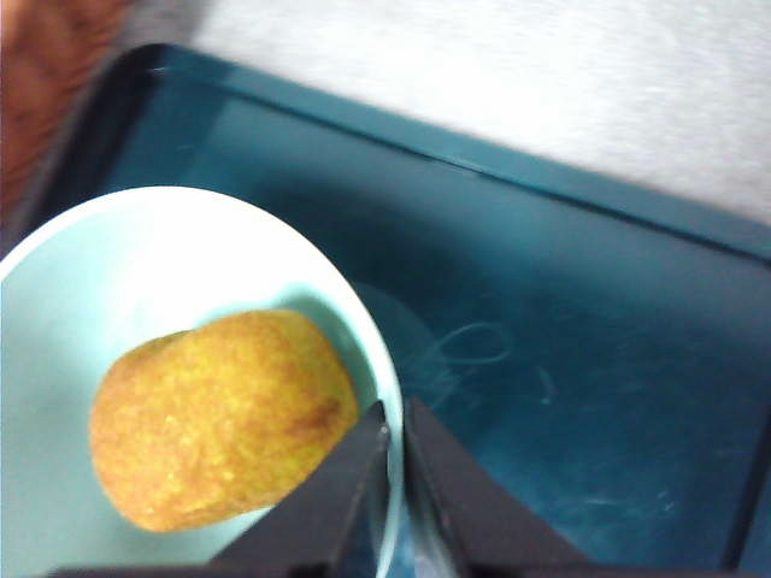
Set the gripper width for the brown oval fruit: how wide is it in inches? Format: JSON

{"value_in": 1.8}

